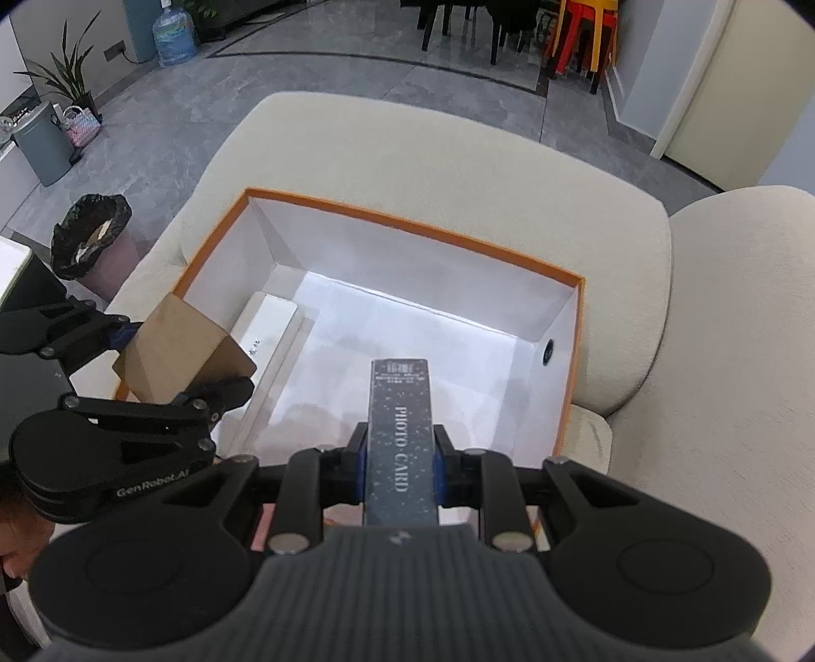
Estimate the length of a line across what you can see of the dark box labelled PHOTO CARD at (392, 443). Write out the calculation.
Actual size: about 2.2 cm
Endpoints: (366, 444), (435, 442)
Size in the image = sqrt((435 - 366)^2 + (444 - 442)^2) = 69 px
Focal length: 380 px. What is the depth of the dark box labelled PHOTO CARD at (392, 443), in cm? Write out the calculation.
Distance from the camera = focal length * actual size / size in the image = 380 * 2.2 / 69 = 12.1 cm
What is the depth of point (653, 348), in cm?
34.3
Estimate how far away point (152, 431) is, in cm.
13.4
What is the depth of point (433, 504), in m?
0.102
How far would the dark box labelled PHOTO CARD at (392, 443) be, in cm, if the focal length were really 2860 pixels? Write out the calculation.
Distance from the camera = focal length * actual size / size in the image = 2860 * 2.2 / 69 = 91.2 cm
